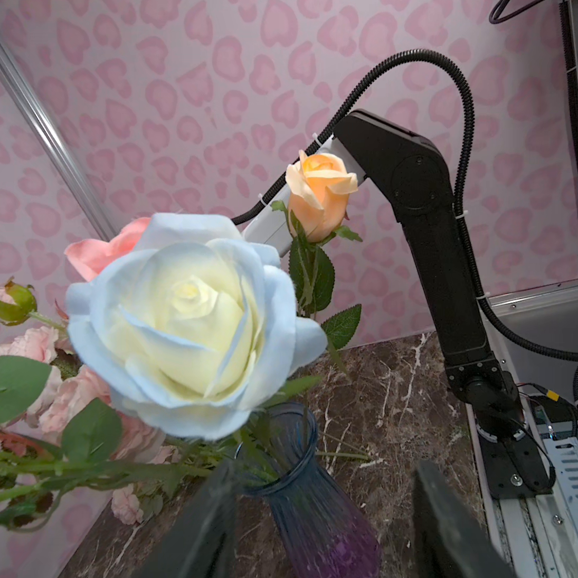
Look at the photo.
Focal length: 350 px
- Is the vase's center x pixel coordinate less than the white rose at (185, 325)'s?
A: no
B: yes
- A
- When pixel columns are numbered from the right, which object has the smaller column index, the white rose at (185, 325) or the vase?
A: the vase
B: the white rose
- A
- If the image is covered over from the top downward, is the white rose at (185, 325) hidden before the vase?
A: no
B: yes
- B
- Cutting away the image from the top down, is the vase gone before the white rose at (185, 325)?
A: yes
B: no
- B
